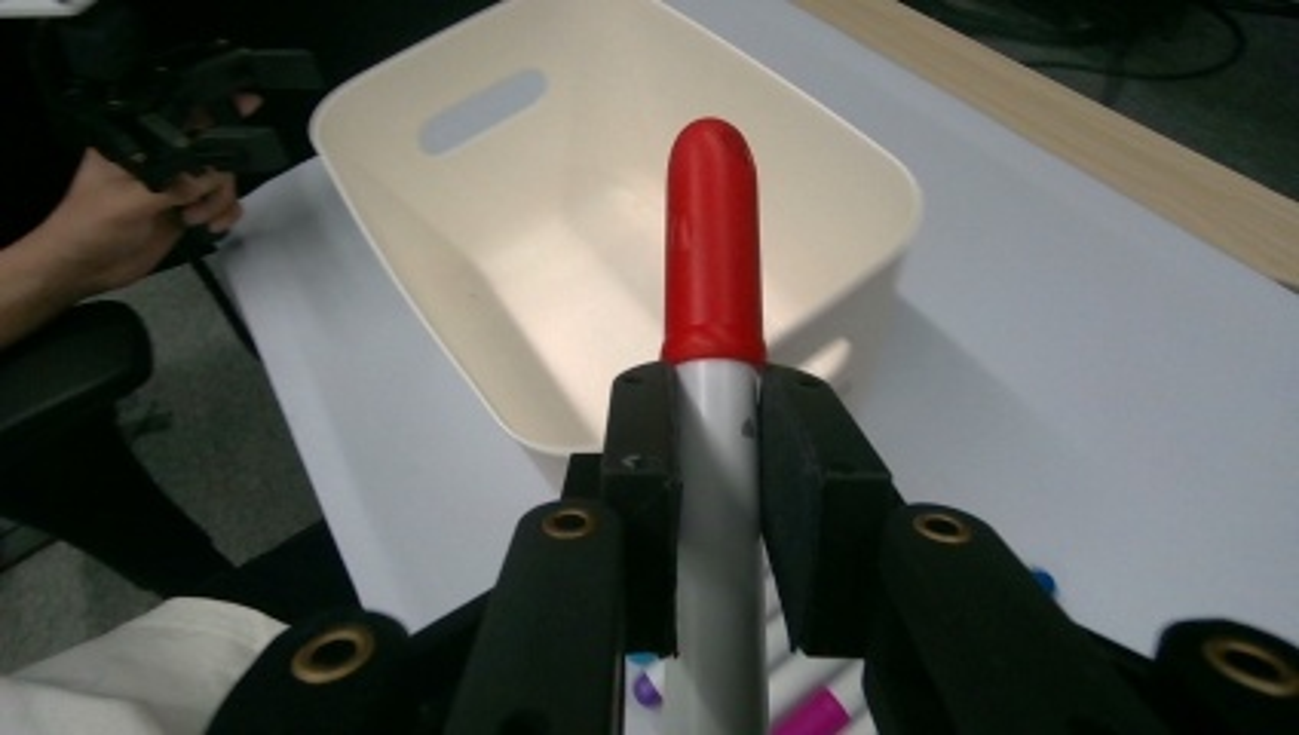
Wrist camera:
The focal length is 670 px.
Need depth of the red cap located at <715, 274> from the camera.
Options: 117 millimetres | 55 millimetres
117 millimetres
